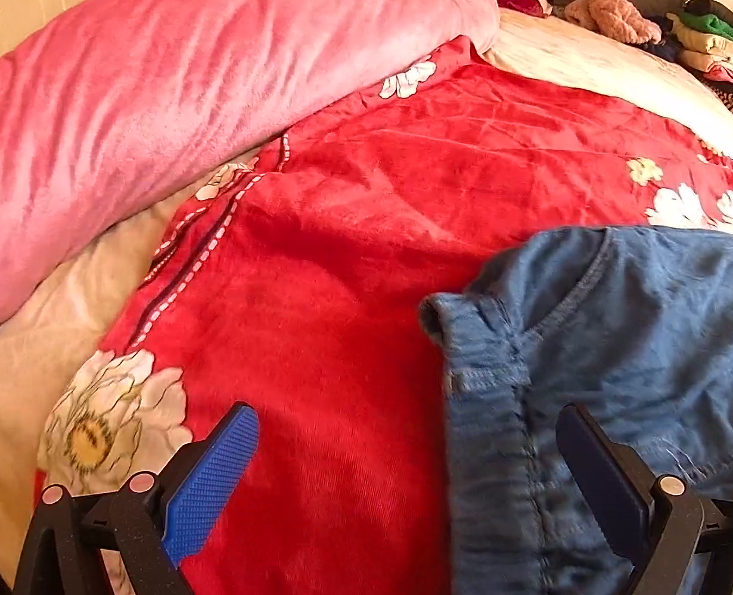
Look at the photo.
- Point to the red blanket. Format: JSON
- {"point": [347, 285]}
